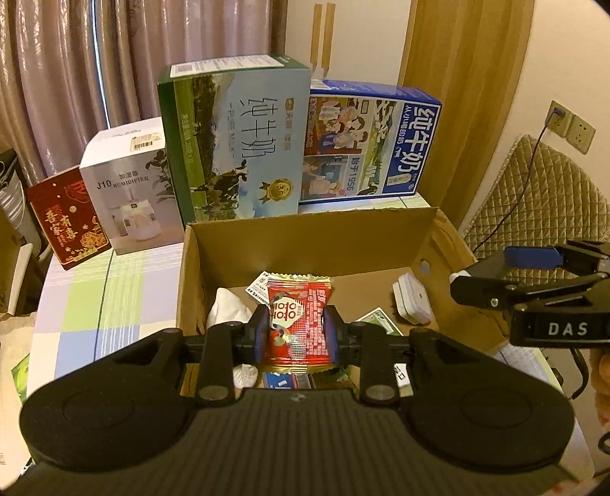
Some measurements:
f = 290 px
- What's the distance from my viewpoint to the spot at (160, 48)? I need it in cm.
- Around 87.8 cm.
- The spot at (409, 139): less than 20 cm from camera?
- No.
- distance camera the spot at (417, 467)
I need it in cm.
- Around 3.6 cm.
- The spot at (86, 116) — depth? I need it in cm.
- Around 91.7 cm.
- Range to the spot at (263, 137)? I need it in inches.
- Around 14.9 in.
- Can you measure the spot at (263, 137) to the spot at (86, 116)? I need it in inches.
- Around 44.1 in.
